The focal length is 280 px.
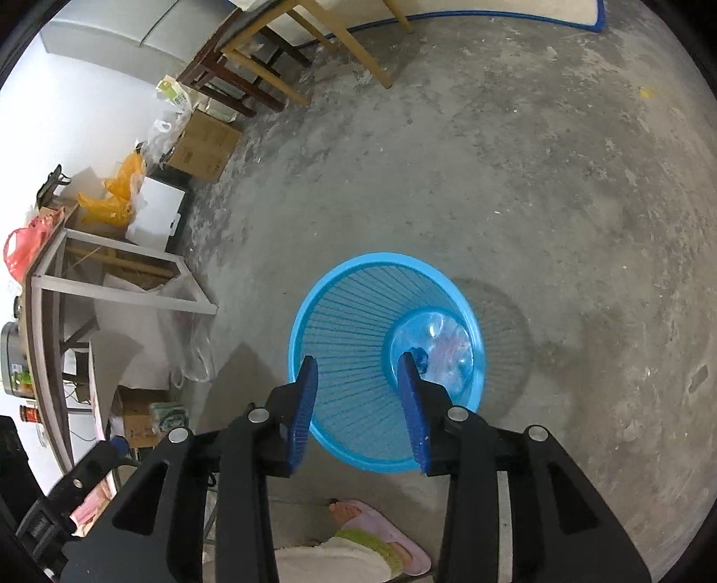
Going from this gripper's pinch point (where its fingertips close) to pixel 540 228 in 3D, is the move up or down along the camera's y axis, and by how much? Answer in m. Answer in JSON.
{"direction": "up", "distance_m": 0.152}

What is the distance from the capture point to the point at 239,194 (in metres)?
0.943

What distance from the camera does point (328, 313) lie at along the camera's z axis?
1.241 ft

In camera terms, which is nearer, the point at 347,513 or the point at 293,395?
the point at 293,395

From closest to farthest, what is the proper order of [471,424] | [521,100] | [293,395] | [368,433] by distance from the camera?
[471,424] < [293,395] < [368,433] < [521,100]

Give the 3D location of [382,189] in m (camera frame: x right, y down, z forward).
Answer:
(0.059, -0.236, 0.572)

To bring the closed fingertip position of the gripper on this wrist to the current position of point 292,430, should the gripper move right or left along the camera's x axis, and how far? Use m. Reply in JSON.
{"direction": "left", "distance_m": 0.020}

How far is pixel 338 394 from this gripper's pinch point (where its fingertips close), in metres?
0.277

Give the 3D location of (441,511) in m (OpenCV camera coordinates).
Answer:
(0.165, 0.413, 0.392)

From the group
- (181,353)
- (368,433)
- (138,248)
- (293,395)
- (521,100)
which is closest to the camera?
(293,395)

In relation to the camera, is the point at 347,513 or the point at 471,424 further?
the point at 347,513

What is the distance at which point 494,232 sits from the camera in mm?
424

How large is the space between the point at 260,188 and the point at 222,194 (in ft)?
1.047

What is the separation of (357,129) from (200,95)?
3.162 ft

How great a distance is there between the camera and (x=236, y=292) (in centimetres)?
84.4

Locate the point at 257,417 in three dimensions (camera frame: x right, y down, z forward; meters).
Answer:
(-0.031, 0.038, 0.077)

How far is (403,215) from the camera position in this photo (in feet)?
1.748

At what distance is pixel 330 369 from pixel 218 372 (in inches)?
26.49

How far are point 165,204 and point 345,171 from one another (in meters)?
1.138

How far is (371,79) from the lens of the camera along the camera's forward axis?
2.122ft

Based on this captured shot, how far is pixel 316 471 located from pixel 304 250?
0.553 metres

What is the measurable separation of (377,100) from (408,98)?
0.103 metres

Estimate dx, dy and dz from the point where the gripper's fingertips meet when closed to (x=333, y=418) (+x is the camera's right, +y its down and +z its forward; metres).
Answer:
(-0.030, 0.128, 0.218)

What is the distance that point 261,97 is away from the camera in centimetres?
81.5

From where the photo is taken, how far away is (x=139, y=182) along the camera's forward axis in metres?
1.072

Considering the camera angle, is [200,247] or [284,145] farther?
[200,247]

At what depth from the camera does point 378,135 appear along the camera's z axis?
0.599 meters
